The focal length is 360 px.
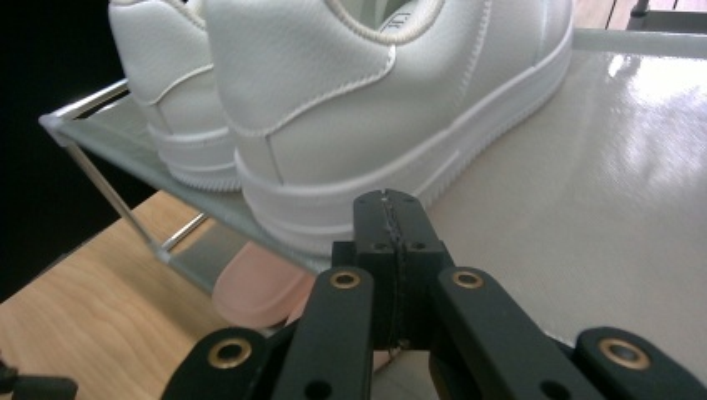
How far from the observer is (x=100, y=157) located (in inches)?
9.94

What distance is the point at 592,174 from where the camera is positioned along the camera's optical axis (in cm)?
16.8

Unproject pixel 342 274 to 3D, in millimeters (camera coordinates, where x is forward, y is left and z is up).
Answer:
(74, 2, -15)

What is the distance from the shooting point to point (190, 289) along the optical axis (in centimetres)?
39.2

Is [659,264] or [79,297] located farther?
[79,297]

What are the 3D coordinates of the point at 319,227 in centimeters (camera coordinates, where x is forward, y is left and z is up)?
(13.4, 1.2, -1.0)

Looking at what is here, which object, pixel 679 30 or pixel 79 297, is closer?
pixel 79 297

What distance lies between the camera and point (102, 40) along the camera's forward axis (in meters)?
1.006

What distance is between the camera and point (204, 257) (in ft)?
1.365

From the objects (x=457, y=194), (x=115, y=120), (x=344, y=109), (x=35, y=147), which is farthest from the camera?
(x=35, y=147)

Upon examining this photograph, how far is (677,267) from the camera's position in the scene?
0.129 m

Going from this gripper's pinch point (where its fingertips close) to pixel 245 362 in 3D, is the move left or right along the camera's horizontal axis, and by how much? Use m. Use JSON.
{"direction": "left", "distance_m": 0.025}

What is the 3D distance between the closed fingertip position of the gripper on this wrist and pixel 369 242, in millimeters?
29

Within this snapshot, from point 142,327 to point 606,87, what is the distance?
17.40 inches

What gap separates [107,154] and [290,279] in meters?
0.177

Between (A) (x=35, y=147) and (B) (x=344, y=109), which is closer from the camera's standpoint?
(B) (x=344, y=109)

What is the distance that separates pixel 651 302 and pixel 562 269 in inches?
1.08

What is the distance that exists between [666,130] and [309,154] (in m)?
0.181

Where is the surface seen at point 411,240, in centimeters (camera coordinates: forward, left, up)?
(8.3, -1.3, -0.9)

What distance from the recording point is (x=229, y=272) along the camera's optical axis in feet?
1.152

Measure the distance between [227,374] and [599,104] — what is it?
23.3cm

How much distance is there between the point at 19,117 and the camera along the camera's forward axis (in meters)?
0.925

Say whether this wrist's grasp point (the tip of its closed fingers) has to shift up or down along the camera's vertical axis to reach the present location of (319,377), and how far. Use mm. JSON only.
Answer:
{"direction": "down", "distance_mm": 16}

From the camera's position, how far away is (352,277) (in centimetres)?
7.3

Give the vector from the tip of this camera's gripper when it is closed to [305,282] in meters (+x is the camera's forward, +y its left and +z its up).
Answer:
(0.220, 0.051, -0.067)

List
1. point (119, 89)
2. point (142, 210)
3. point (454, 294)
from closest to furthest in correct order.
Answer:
point (454, 294) < point (119, 89) < point (142, 210)

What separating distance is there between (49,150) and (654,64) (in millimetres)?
1296
